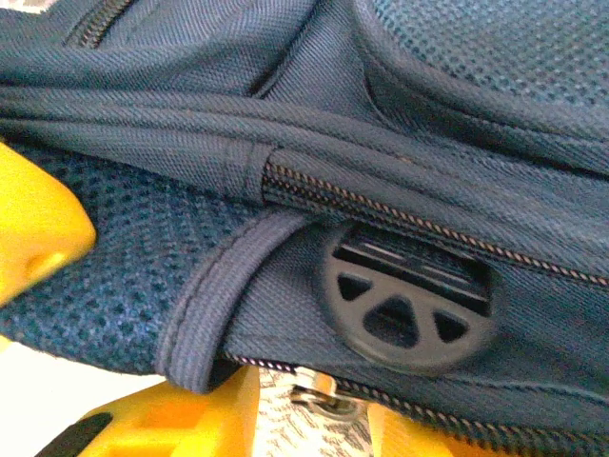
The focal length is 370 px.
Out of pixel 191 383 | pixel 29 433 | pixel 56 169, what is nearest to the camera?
pixel 191 383

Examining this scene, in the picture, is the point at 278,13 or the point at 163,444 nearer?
the point at 163,444

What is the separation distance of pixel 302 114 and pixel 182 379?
0.057 metres

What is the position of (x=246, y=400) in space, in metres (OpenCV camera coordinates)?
(-0.011, 0.031, 0.067)

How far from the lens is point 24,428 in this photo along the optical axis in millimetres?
166

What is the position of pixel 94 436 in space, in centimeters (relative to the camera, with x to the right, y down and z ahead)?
(-3.3, 3.3, 5.7)

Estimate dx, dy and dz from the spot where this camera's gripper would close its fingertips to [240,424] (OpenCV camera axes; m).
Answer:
(-0.012, -0.004, -0.033)

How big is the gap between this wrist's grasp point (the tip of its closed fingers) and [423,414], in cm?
3.9

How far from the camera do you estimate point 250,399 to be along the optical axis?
6.8cm

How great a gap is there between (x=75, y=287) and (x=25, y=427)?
15.7cm

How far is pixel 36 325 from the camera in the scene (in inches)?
2.38

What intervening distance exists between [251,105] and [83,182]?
41mm

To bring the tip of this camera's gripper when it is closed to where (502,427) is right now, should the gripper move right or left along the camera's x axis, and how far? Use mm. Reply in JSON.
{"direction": "right", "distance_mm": 29}

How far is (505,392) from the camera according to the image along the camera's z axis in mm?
60

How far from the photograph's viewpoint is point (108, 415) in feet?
0.206

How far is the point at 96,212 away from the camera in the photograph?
7.6cm

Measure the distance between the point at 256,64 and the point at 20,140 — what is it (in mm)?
60

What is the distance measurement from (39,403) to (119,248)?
0.509 feet

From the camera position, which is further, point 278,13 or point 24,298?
point 278,13

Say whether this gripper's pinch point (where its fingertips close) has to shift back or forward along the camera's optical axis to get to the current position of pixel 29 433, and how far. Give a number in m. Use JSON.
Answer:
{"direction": "forward", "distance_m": 0.071}

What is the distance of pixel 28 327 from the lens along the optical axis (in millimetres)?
61

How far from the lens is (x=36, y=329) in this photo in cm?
6.0

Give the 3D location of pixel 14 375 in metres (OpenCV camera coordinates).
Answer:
(-0.141, 0.071, 0.177)

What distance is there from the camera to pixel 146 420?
6.2cm

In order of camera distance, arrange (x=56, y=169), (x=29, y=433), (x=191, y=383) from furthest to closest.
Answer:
(x=29, y=433)
(x=56, y=169)
(x=191, y=383)
